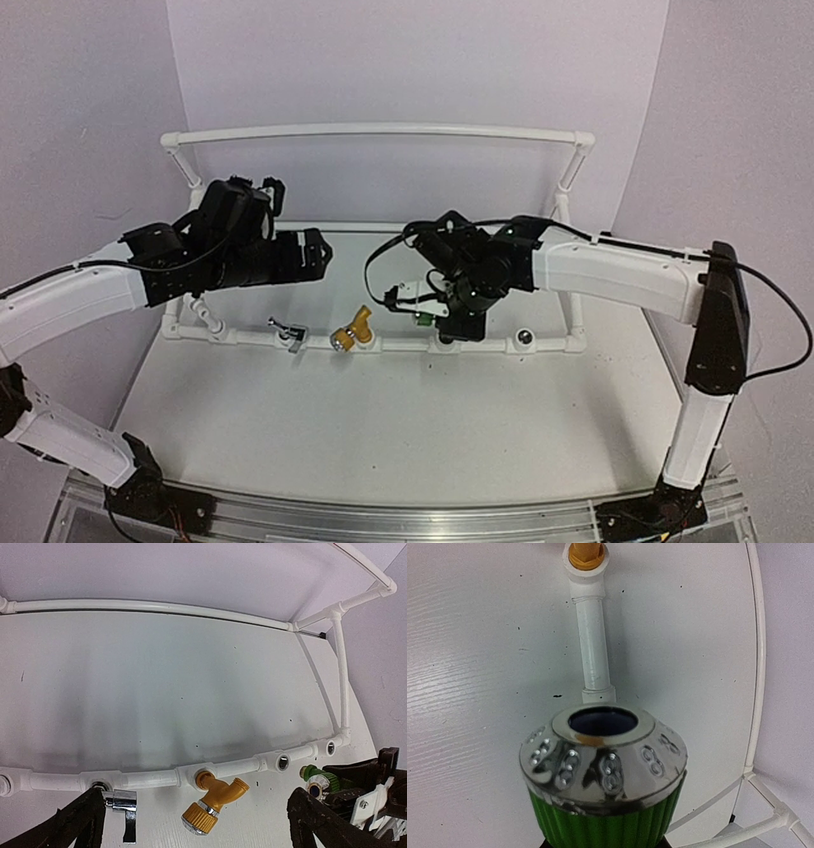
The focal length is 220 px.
To line up with the empty socket at pixel (282, 763), the gripper must shift right.
